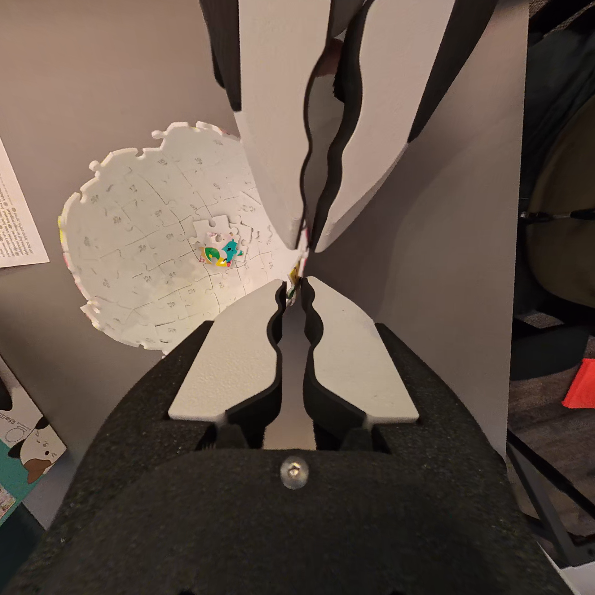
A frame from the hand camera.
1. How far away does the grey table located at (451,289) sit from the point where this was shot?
10 in
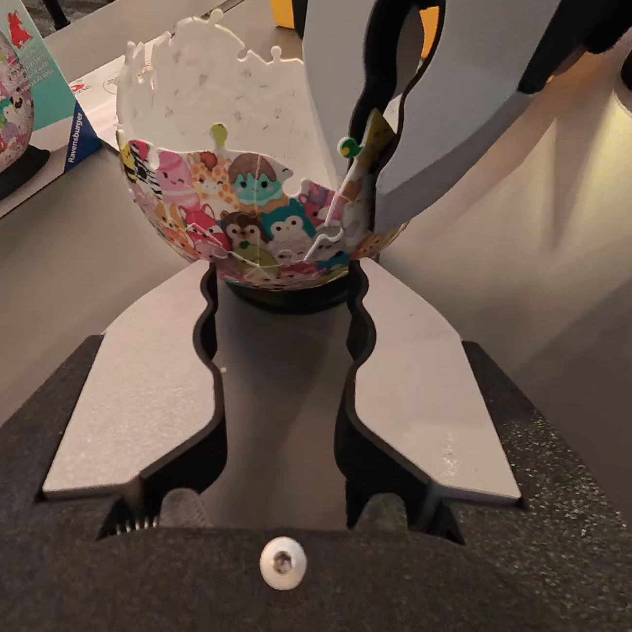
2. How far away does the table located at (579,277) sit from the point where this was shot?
8 in
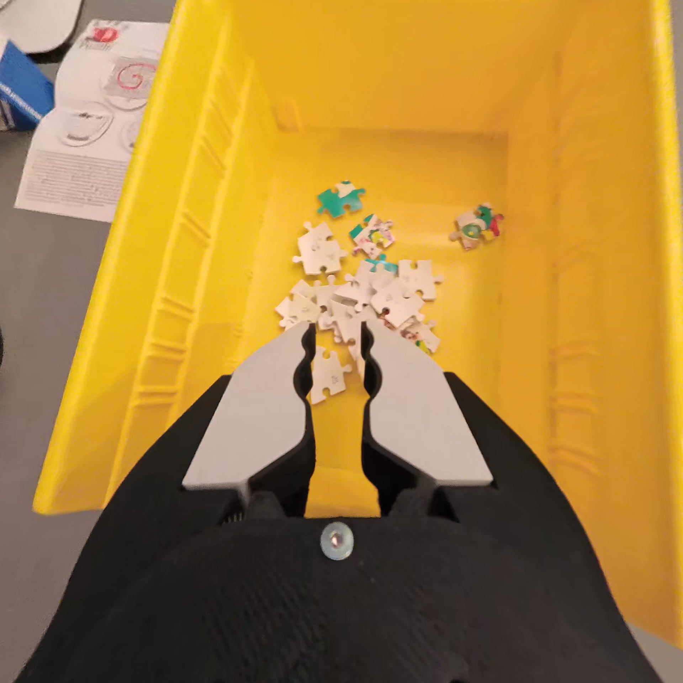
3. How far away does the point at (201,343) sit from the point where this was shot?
7 in
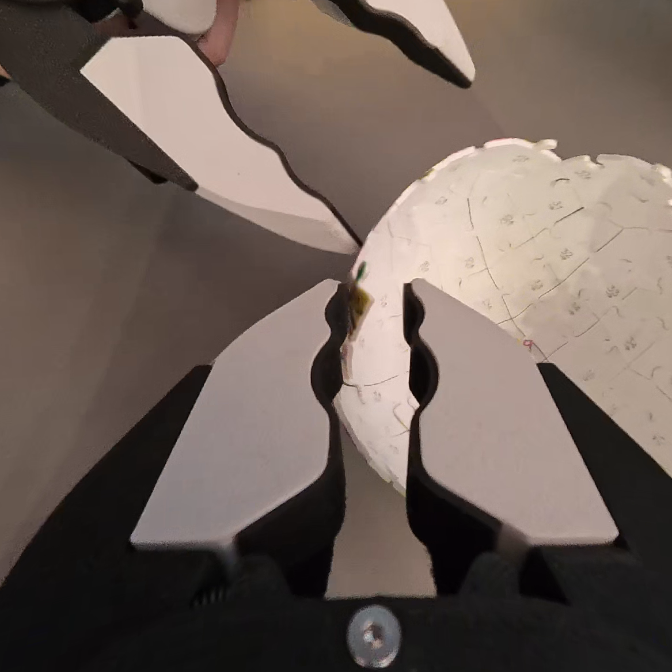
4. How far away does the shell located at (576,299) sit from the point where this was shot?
7 in
